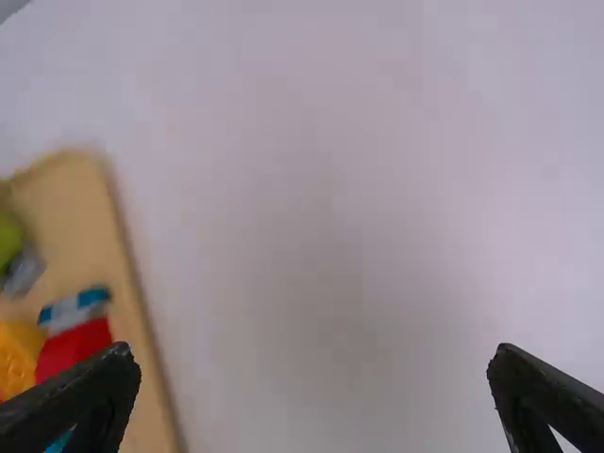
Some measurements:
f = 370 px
Tell me the gap between the fingertips and the red block located at (76, 348). Give it in millimeters. Just the number.
Answer: 180
Which way should I jog the tool to line it up with the yellow block located at (17, 359), left or right?
Answer: left
